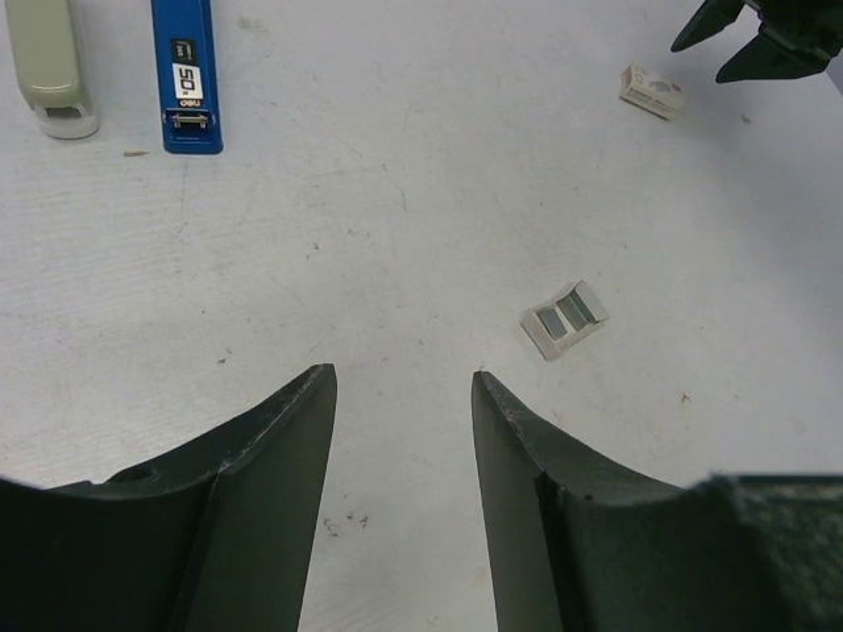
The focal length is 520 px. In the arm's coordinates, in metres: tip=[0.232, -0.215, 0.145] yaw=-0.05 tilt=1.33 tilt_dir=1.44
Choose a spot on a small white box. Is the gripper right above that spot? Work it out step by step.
Small white box: pixel (648, 91)
Going straight down, the gripper lands at: (327, 456)
Gap right in the picture ~ 0.236 m
Gap up in the picture ~ 0.311 m
Picture right, in the arm's axes = (cos(yaw), sin(yaw)) = (cos(-0.05), sin(-0.05)) = (0.999, -0.050)
Picture up, in the arm's axes = (-sin(yaw), cos(yaw)) = (0.050, 0.999)
Move = gap right * picture right + gap up * picture up = 0.236 * (0.999, -0.050) + 0.311 * (0.050, 0.999) = (0.251, 0.299) m
Goal = tip + move = (0.232, -0.215) + (0.251, 0.299) = (0.483, 0.084) m
Distance to move = sqrt(0.251**2 + 0.299**2) = 0.390 m
Lined up (within 0.02 m)? 0.390 >= 0.02, so no
